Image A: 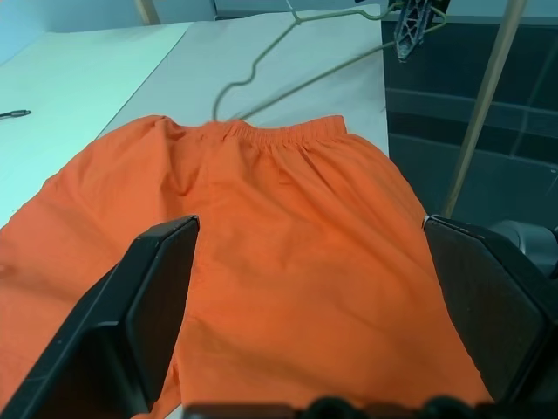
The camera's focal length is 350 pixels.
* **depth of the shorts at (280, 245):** 292 mm.
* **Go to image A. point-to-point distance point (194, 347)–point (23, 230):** 247 mm.
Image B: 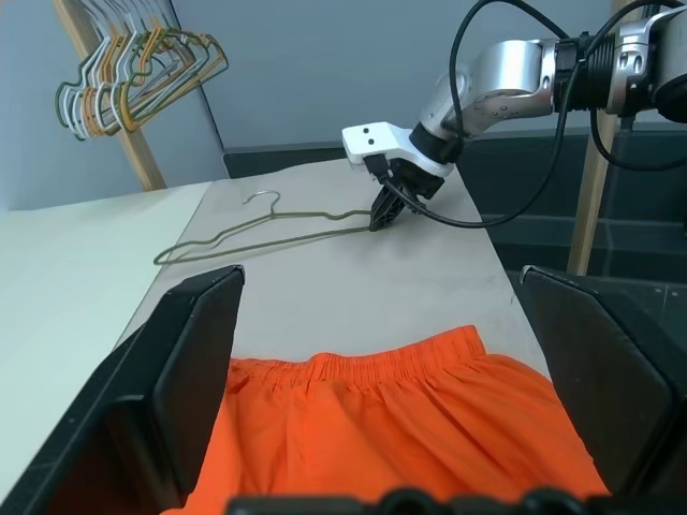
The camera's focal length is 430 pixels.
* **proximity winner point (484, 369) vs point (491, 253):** Point (484, 369).
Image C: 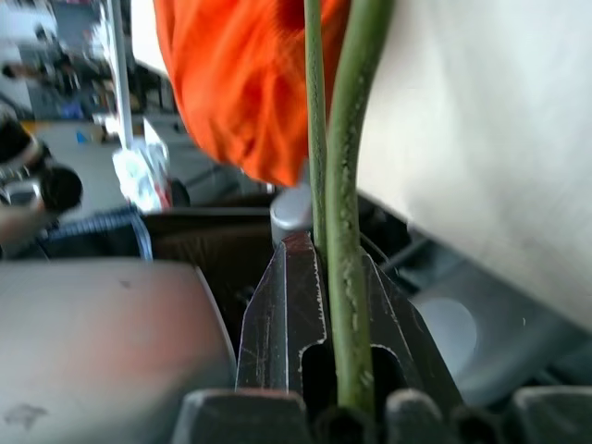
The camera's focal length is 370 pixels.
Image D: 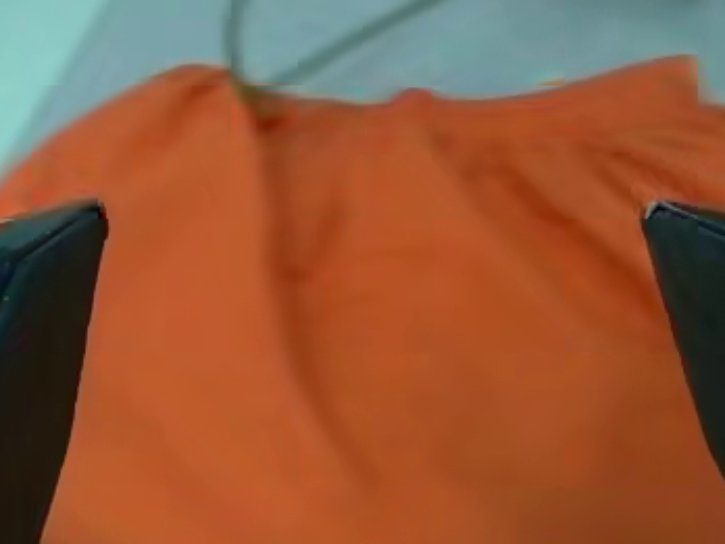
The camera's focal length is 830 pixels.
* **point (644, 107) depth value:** 339 mm.
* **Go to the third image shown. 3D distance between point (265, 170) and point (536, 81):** 143 mm.
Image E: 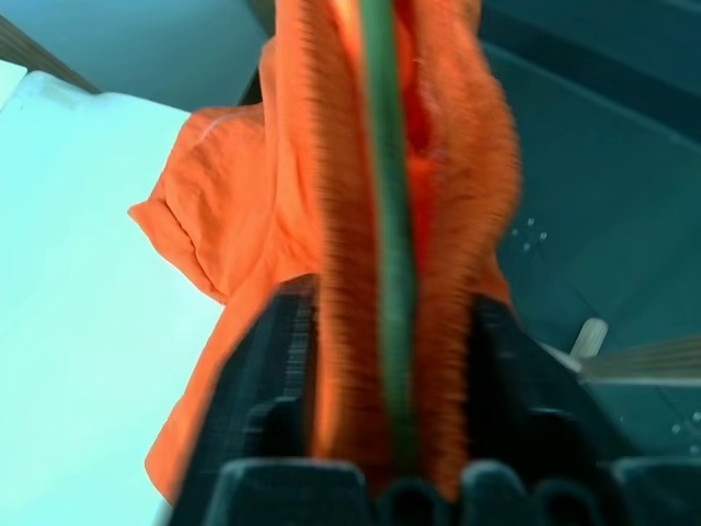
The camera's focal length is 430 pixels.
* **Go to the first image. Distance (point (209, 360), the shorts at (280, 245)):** 105 mm.
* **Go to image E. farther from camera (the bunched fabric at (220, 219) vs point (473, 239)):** The bunched fabric at (220, 219).
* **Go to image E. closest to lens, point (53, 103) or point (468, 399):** Point (468, 399).
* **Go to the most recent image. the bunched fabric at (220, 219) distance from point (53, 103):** 339 mm.
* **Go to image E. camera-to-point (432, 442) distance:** 72 mm.
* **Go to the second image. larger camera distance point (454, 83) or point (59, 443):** Point (454, 83).
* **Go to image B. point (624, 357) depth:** 67 mm.
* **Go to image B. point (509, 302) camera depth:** 364 mm.
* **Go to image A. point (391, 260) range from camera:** 268 mm.
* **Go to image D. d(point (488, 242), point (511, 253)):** 9 mm.
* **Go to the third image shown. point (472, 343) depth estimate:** 255 mm.
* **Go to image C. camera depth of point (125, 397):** 212 mm.
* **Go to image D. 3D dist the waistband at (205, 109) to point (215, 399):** 138 mm.
